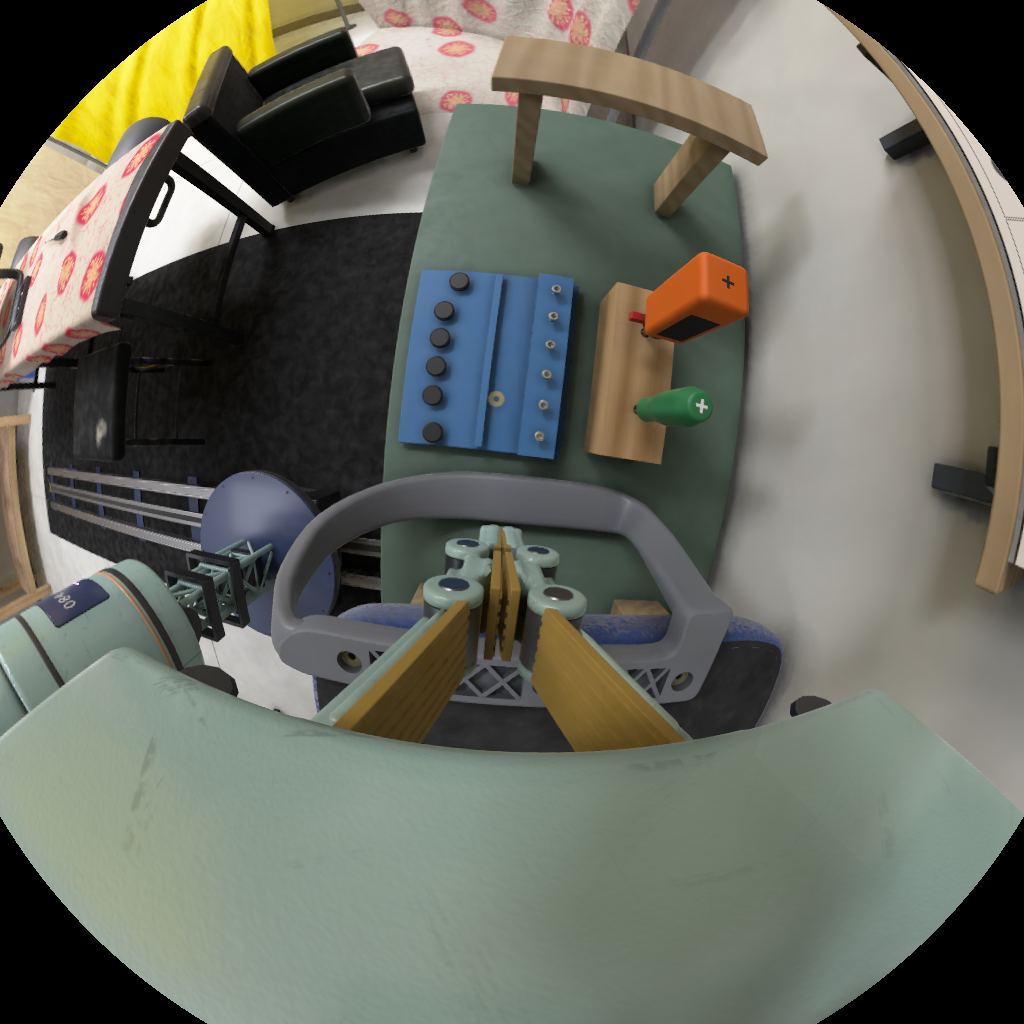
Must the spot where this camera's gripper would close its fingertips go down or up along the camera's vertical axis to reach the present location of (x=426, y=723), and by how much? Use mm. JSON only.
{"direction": "down", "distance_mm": 31}

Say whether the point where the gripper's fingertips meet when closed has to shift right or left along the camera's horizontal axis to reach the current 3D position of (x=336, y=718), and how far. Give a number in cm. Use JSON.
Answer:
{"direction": "left", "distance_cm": 2.5}

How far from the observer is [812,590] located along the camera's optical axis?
0.281 m

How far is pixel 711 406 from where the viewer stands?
0.223 meters

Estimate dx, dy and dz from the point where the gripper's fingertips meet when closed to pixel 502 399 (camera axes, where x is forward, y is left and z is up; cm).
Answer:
(19.4, 0.3, 15.6)

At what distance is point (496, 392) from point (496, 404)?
14 mm

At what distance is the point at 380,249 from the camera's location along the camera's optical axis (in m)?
0.867

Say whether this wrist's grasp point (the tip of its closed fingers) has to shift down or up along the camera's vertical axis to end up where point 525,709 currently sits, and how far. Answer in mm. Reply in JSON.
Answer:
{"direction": "down", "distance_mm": 131}

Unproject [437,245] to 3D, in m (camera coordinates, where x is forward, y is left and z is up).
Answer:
(0.357, 0.093, 0.333)

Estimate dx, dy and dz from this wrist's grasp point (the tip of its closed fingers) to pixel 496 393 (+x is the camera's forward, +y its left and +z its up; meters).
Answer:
(0.193, 0.010, 0.162)

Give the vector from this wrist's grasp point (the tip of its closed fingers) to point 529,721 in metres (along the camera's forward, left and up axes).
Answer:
(0.065, -0.022, -0.145)

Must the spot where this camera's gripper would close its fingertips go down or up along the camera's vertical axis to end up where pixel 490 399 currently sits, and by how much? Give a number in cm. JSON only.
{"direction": "up", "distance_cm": 15.6}

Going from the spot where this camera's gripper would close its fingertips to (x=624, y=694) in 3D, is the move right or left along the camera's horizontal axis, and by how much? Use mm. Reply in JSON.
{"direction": "right", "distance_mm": 33}

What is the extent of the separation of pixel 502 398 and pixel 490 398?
1.4cm

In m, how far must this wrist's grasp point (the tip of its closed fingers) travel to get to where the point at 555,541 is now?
0.256

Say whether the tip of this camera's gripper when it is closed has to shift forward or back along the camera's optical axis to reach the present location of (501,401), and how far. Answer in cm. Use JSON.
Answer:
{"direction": "forward", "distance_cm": 19.5}

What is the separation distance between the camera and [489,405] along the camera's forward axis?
395mm

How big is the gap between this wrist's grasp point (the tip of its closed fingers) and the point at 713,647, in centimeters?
18.1

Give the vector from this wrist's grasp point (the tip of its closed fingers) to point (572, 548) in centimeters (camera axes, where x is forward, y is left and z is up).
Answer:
(25.1, -8.4, -1.8)
